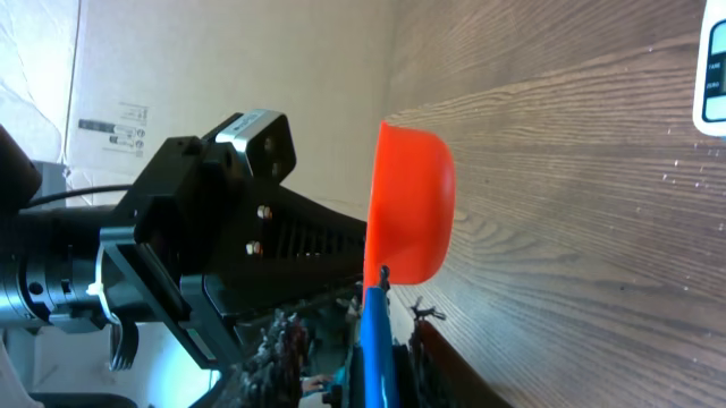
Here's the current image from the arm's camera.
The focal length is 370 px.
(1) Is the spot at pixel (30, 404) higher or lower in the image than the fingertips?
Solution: lower
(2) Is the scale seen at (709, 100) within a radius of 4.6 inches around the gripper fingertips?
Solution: no
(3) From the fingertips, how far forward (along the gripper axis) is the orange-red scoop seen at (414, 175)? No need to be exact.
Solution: about 5 centimetres
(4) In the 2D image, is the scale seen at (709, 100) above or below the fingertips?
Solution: above
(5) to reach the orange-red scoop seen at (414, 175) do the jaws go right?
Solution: yes
